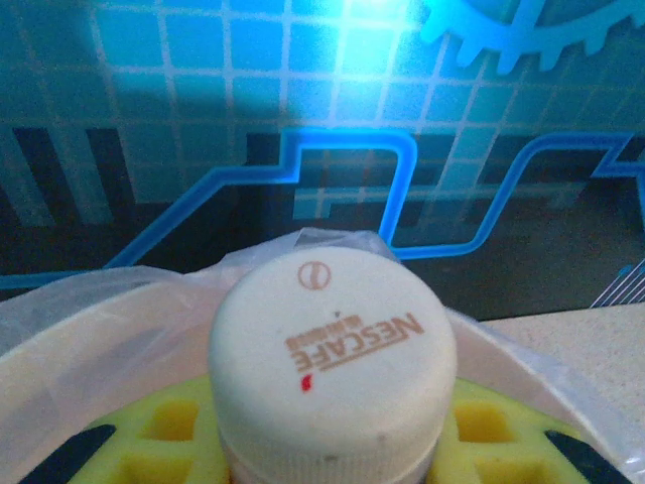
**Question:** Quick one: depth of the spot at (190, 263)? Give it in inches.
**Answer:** approximately 14.5 inches

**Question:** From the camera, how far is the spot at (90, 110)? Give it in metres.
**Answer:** approximately 0.255 metres

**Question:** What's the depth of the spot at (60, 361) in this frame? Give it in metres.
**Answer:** approximately 0.156 metres

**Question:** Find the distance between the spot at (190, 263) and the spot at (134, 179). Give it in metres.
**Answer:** approximately 0.101 metres

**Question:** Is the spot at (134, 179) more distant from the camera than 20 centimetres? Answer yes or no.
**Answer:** yes

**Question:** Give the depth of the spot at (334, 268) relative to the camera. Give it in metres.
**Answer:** approximately 0.068 metres

